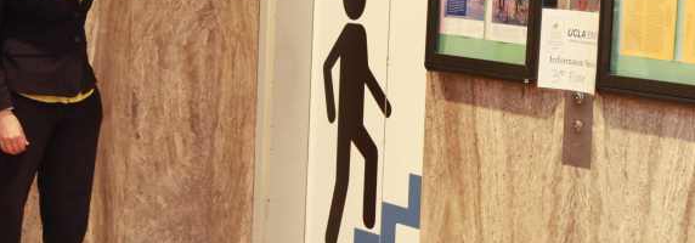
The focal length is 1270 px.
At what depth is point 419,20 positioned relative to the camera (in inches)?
160

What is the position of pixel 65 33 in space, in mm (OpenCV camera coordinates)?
(-892, -279, 4058)

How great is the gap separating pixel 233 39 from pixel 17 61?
974mm

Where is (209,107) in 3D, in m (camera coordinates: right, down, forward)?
(-0.53, -0.05, 4.87)

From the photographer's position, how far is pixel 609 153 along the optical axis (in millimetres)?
3245

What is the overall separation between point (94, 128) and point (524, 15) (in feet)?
4.99

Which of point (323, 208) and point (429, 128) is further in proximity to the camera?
point (323, 208)

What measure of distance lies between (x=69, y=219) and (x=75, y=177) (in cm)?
14

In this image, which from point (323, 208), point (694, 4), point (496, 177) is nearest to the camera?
point (694, 4)

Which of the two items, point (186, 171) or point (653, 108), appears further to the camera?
point (186, 171)

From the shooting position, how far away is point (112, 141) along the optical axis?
487 cm

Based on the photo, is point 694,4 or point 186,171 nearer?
point 694,4

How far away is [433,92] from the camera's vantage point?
3.82 metres

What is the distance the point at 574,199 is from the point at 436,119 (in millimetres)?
603

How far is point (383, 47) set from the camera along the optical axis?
4241 millimetres

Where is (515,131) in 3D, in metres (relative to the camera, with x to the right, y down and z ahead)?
(0.47, 0.03, 3.53)

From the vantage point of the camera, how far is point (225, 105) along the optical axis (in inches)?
189

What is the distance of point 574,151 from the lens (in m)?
3.33

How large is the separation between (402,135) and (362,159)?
0.25 metres

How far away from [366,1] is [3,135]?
4.14 ft

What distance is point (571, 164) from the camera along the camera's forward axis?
3.35 meters

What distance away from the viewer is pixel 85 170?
13.8ft

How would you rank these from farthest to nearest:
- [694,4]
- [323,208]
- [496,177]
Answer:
[323,208] > [496,177] > [694,4]
